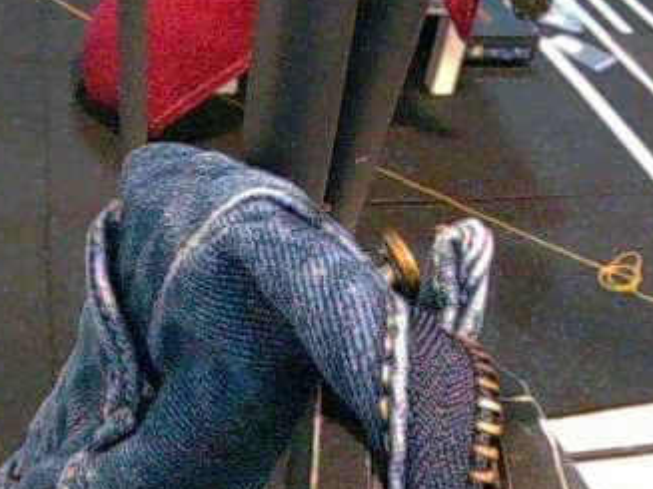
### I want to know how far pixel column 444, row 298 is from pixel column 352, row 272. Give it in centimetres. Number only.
1.8

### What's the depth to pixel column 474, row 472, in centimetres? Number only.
7.4

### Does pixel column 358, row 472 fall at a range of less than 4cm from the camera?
No.

